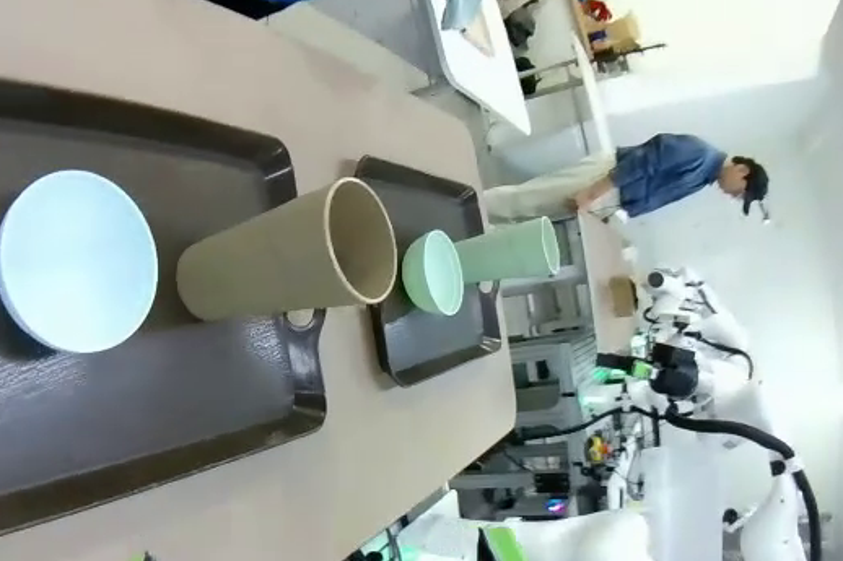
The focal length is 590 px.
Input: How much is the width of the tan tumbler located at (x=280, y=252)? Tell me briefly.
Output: Probably around 71 millimeters.
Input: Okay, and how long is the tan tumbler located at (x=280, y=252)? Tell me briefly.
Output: I'd say 172 millimeters.
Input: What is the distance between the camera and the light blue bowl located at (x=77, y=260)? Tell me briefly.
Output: Approximately 351 millimeters.
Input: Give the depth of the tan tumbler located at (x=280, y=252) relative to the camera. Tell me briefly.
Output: The tan tumbler located at (x=280, y=252) sits about 381 millimeters away.
